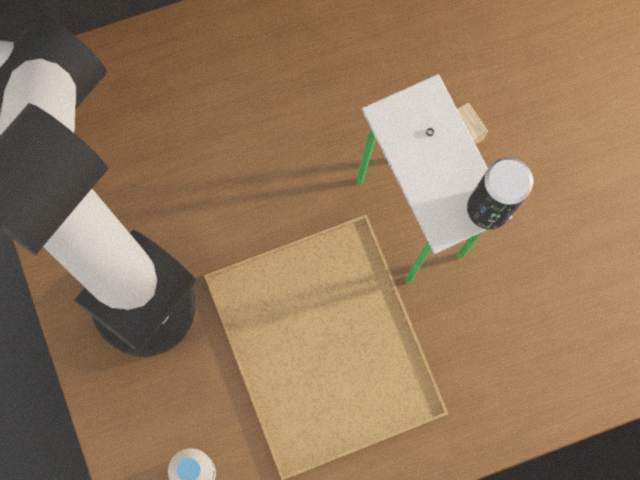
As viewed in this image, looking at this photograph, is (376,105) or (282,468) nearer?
(376,105)

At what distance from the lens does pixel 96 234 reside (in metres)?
1.387

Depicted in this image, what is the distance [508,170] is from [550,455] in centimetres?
138.3

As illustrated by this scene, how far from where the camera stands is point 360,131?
1814 millimetres

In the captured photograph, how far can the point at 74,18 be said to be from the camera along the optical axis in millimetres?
1771

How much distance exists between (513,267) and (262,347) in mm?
374

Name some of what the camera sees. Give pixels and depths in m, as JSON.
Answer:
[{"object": "bottle", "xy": [191, 466], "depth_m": 1.561}]

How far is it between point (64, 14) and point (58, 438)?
1119 mm

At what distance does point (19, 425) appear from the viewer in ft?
8.475

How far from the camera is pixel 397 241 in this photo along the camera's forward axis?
1781mm

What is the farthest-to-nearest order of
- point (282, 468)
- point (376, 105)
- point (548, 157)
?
point (548, 157)
point (282, 468)
point (376, 105)

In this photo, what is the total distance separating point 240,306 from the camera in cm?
174.9

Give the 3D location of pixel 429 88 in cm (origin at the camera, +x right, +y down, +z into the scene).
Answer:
(13.3, -18.4, 152.6)

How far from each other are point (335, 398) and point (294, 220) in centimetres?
25.9

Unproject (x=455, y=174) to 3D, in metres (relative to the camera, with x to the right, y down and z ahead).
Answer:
(0.163, -0.079, 1.504)

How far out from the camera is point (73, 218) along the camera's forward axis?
133.3cm

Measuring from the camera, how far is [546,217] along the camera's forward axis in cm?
179.8

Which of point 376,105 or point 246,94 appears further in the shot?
point 246,94
